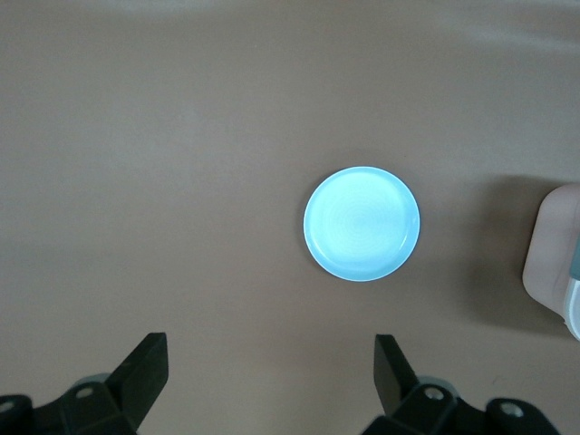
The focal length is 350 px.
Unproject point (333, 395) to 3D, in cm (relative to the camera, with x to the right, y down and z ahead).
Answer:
(7.2, 30.7, 61.6)

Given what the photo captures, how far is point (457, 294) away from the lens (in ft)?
1.935

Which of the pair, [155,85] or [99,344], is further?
[99,344]

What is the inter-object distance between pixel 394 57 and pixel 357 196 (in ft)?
0.735

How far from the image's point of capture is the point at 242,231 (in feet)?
1.915

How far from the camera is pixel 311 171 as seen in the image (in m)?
0.570

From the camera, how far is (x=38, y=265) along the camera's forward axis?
59.7 centimetres

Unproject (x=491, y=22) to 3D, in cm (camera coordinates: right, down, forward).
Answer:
(30.8, -30.9, 53.9)

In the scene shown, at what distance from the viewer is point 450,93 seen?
0.552 metres

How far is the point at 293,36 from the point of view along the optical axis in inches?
21.50

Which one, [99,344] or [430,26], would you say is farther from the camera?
[99,344]

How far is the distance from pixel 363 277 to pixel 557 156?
1.207 ft

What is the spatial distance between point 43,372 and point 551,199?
89.7cm

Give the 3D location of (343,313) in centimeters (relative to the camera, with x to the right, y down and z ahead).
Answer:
(8.7, 15.6, 59.8)

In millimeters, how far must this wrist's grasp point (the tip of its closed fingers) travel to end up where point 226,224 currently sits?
434

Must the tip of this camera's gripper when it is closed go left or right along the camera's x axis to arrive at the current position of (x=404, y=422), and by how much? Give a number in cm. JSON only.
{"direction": "right", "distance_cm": 3.8}

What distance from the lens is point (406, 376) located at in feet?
0.381

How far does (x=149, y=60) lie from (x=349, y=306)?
1.698ft

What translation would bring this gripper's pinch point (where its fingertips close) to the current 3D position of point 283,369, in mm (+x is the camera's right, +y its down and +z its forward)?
(-6, 196, 447)

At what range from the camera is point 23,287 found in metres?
0.602

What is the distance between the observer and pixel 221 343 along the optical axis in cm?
60.8

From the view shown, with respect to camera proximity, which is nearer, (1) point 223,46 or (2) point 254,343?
(1) point 223,46

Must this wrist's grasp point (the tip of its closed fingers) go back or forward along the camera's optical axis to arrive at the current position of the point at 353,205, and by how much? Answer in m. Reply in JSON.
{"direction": "forward", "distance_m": 0.405}

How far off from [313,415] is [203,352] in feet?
0.736

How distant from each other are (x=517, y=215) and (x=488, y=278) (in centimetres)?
11.5
